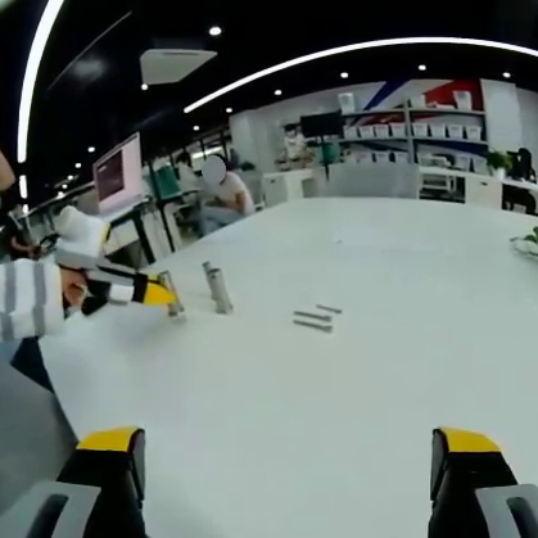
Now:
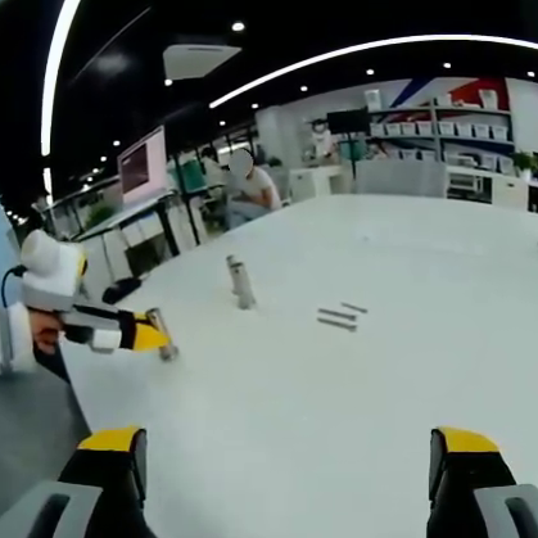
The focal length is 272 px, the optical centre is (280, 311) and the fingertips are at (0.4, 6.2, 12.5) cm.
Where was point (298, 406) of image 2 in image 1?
[280, 406]
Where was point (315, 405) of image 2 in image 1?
[296, 404]
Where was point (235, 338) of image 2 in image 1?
[215, 342]
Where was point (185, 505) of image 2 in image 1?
[176, 507]
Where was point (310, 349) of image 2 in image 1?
[288, 351]
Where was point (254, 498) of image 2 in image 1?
[244, 497]
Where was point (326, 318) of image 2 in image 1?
[302, 320]
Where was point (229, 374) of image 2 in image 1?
[210, 377]
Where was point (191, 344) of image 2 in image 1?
[172, 349]
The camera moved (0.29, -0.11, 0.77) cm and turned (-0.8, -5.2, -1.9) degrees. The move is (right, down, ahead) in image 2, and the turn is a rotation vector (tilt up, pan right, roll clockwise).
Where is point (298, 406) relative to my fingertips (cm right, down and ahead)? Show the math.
Same point in image 1: (280, 406)
Lens distortion: small
Without the rotation = (280, 406) rotated by (0.8, 5.2, 1.9) degrees = (302, 402)
Shift in x = 302 − 298 = 4 px, too small to triangulate
Depth by eye ≈ 22.5 cm
Right of the camera ≈ 1.6 cm
Down from the camera ≈ 8.2 cm
From the fingertips = (right, down, depth) − fingertips = (1.6, 8.2, 22.5) − (0.4, 6.2, 12.5) = (1.2, 2.0, 10.0) cm
Is that point where the fingertips would close? no
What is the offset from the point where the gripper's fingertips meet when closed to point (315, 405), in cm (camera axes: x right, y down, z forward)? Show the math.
Same point in image 1: (296, 404)
Lens distortion: small
Without the rotation = (296, 404) rotated by (0.8, 5.2, 1.9) degrees = (318, 401)
Shift in y = 401 − 405 = -4 px, too small to triangulate
Depth by eye ≈ 22.2 cm
Right of the camera ≈ 3.0 cm
Down from the camera ≈ 8.0 cm
From the fingertips = (right, down, depth) − fingertips = (3.0, 8.0, 22.2) − (0.4, 6.2, 12.5) = (2.6, 1.8, 9.7) cm
Is that point where the fingertips would close? no
